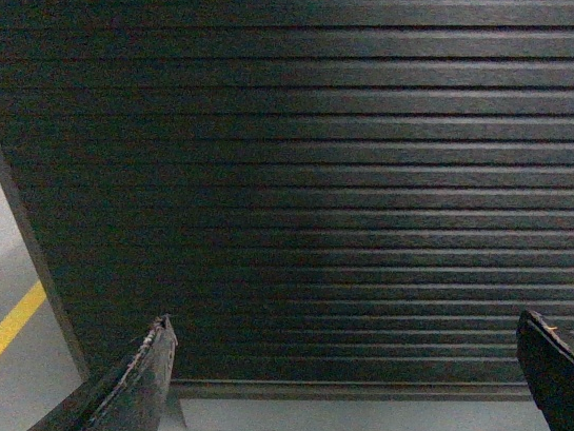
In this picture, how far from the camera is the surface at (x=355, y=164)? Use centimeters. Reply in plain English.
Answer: Seen from the camera, the surface at (x=355, y=164) lies at a depth of 37.9 cm.
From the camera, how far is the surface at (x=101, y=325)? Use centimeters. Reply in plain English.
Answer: In this image, the depth of the surface at (x=101, y=325) is roughly 49.6 cm.
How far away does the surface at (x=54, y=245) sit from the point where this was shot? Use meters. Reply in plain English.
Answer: The depth of the surface at (x=54, y=245) is 0.447 m.
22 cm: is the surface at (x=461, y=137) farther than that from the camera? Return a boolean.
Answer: true
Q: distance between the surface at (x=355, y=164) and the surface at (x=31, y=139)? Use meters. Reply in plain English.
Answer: A string stretched from the surface at (x=355, y=164) to the surface at (x=31, y=139) would measure 0.291 m.
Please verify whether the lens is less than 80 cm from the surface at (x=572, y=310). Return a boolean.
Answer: true
